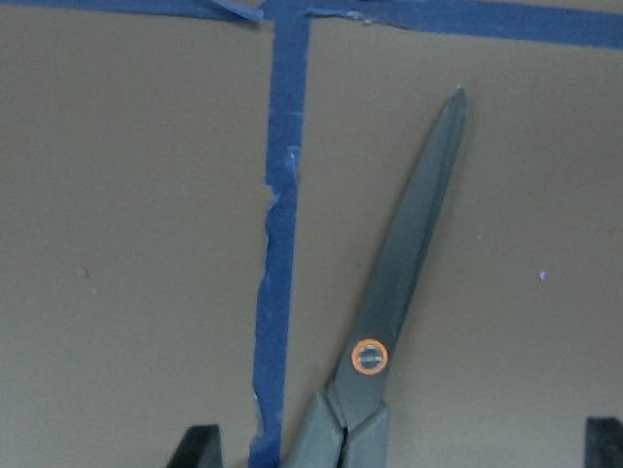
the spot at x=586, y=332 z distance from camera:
0.18 m
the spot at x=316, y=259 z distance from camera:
0.18 m
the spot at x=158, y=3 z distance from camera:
0.17 m
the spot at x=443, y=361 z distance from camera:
0.18 m
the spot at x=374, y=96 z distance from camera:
0.17 m
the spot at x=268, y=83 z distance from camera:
0.17 m
